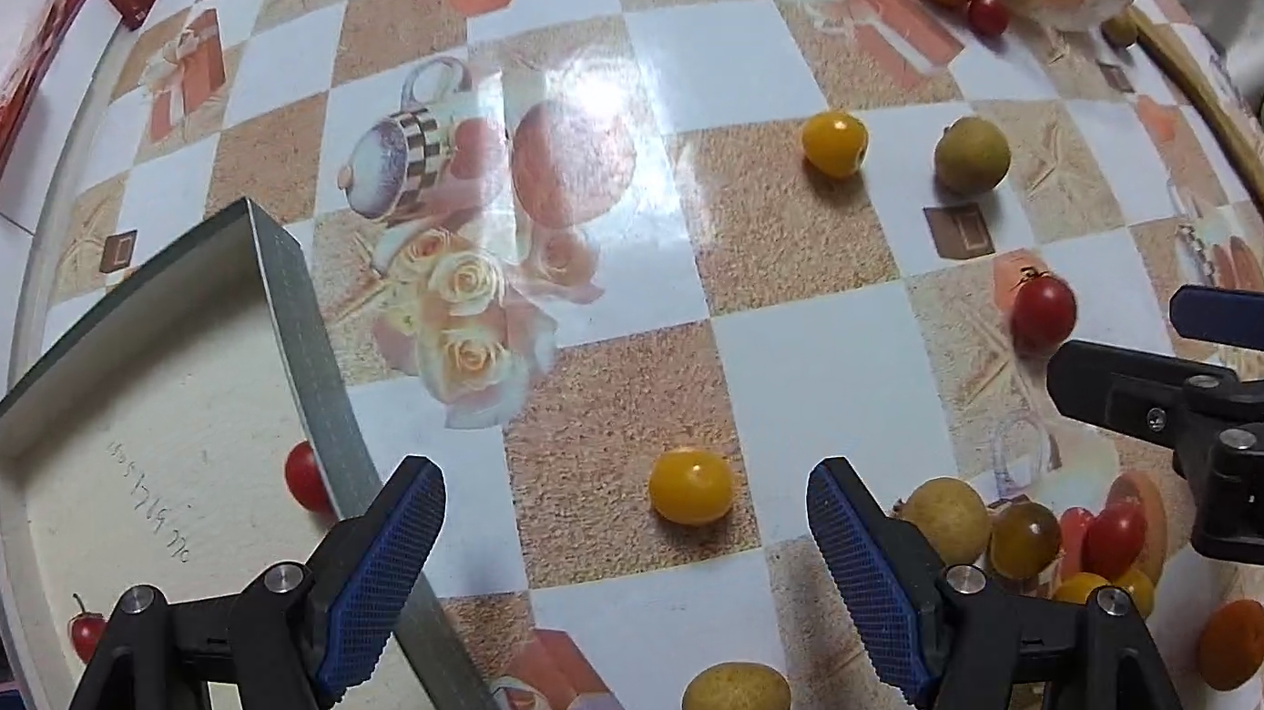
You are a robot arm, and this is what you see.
- the green round fruit at pixel (973, 157) to the grey box at pixel (165, 512) straight line: 0.30 meters.
- the yellow tomato measured width: 0.02 meters.
- distant one of the yellow tomato, the bench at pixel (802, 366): The bench.
- deeper of the pale oval fruit at pixel (736, 707) and the green round fruit at pixel (973, 157): The green round fruit.
